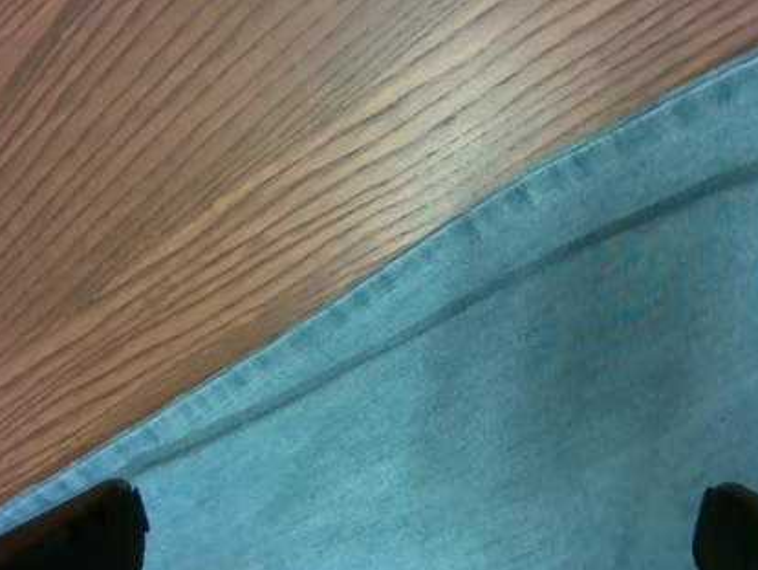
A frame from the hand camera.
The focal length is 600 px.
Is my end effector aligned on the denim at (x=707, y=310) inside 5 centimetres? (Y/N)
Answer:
N
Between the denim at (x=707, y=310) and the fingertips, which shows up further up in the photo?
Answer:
The denim at (x=707, y=310) is further up in the photo.
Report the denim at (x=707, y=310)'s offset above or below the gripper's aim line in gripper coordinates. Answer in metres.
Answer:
For the arm to point straight at the denim at (x=707, y=310), its up/down shift in the tool frame is 0.038 metres down.
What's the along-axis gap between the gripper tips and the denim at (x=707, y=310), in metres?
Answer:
The forward distance from the fingertips along the approach axis to the denim at (x=707, y=310) is 0.153 metres.
